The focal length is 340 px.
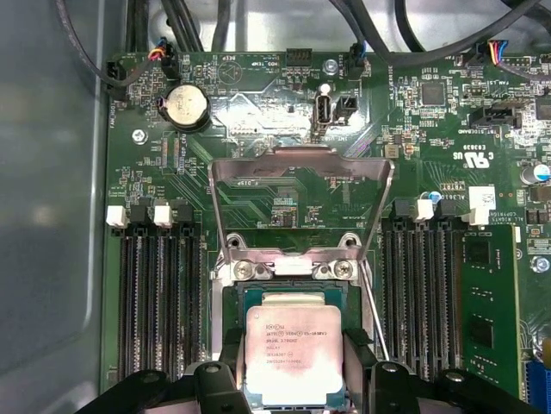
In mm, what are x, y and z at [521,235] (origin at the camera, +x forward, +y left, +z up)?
(166, -122, -12)

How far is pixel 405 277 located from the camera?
0.161 metres

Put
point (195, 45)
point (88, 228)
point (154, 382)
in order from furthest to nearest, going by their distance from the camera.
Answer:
1. point (195, 45)
2. point (88, 228)
3. point (154, 382)

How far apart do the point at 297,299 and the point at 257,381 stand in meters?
0.040

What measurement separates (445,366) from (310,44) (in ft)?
0.579

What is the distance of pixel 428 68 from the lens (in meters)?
0.172

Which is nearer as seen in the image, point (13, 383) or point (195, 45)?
point (13, 383)

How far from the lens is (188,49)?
181mm

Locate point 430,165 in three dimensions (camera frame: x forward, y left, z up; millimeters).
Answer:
(168, -78, 23)

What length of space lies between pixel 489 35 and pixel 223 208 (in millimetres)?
153

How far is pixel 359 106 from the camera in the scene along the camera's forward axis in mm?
170

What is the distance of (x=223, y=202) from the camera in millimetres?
166

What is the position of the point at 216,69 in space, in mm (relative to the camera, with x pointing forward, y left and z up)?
(171, 29, 71)

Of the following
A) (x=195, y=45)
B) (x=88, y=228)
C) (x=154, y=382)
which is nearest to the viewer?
(x=154, y=382)

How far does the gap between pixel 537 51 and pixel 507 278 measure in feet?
0.450

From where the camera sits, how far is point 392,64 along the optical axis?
0.524 ft

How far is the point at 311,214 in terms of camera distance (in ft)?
0.543

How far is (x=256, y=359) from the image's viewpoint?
15.3 centimetres

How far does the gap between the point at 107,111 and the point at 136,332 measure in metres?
0.108

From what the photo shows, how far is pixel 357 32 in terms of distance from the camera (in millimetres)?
140

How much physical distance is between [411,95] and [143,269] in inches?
6.18

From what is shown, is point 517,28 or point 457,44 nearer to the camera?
point 457,44

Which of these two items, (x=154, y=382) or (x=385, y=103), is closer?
(x=154, y=382)
